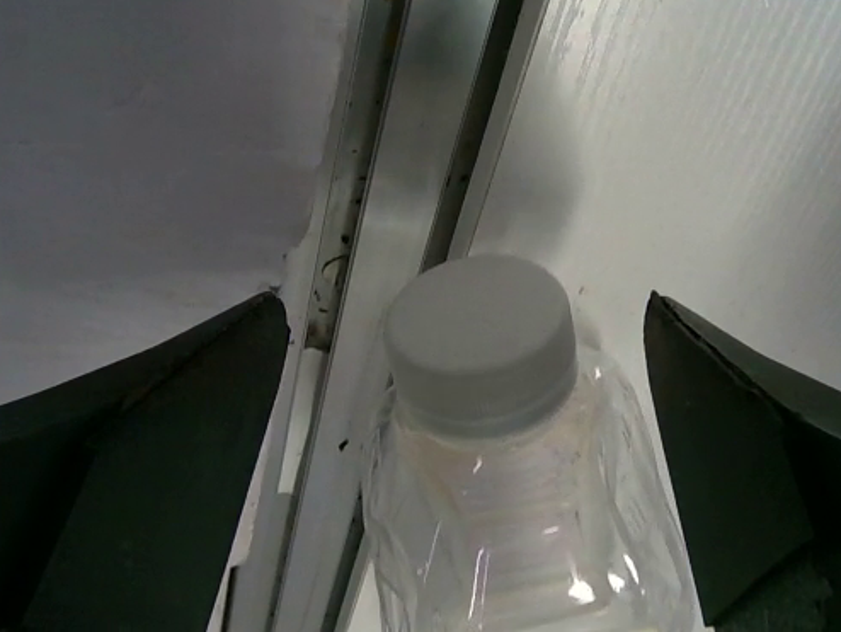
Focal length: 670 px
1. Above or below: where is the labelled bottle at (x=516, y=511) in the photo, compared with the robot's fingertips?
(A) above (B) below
B
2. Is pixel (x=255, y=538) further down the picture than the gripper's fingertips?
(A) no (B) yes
B
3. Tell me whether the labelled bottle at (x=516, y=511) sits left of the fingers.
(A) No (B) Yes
A
